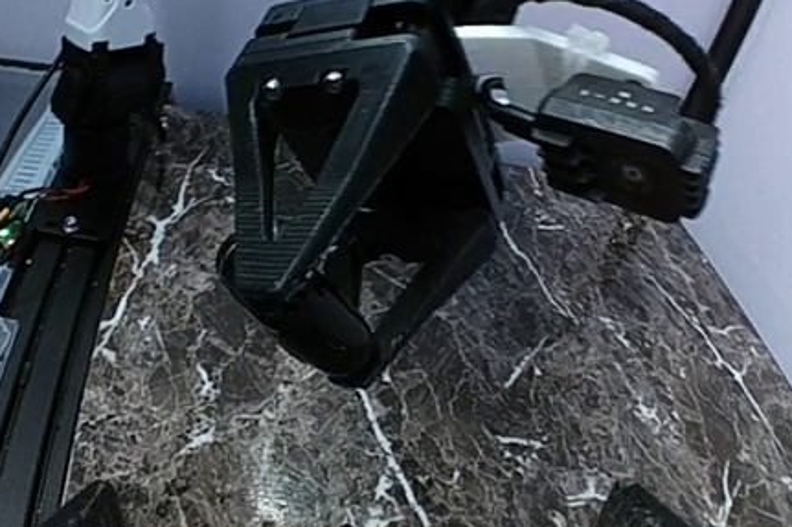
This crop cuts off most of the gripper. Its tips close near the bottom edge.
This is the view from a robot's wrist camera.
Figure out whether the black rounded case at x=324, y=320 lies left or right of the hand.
Left.
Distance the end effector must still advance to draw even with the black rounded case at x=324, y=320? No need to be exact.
Approximately 76 mm.
